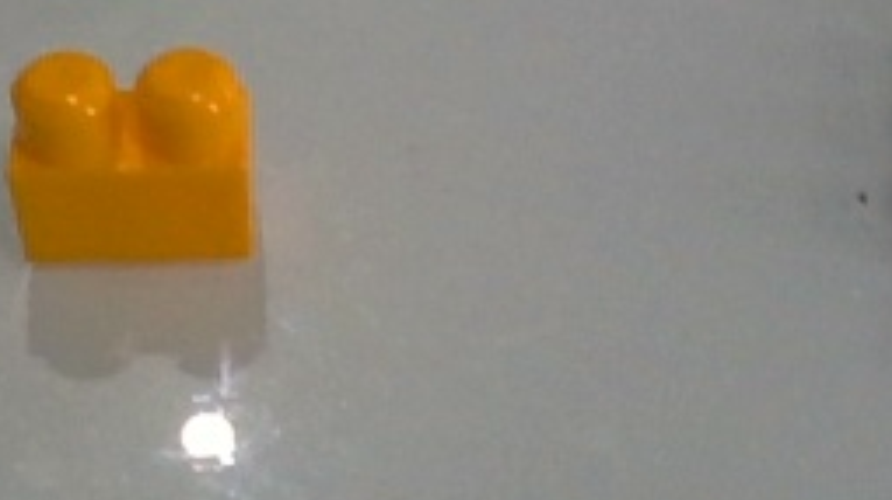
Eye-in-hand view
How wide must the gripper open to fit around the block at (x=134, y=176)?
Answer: Around 62 mm.
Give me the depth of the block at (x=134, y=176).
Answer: Around 360 mm.
